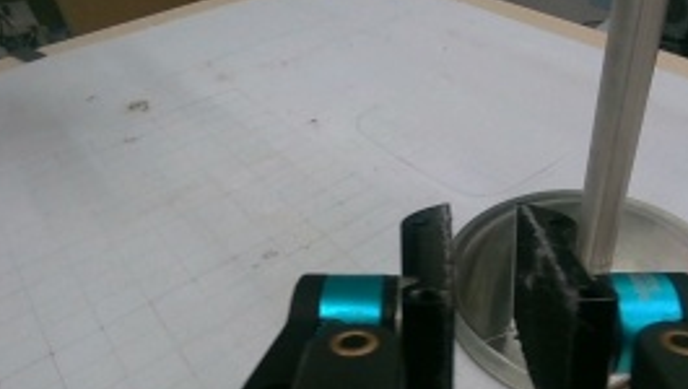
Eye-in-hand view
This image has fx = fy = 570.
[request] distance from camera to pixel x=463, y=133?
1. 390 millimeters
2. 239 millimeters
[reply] 1. 390 millimeters
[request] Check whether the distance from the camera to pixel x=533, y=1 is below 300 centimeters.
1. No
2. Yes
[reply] 2. Yes
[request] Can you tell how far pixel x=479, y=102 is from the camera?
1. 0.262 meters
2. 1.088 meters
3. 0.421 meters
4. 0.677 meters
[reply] 3. 0.421 meters
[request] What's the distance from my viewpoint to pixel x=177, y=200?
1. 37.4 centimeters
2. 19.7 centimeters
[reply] 1. 37.4 centimeters
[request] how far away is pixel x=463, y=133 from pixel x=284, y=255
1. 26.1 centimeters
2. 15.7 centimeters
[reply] 2. 15.7 centimeters
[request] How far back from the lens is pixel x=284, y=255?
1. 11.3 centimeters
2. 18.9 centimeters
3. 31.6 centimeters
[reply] 3. 31.6 centimeters
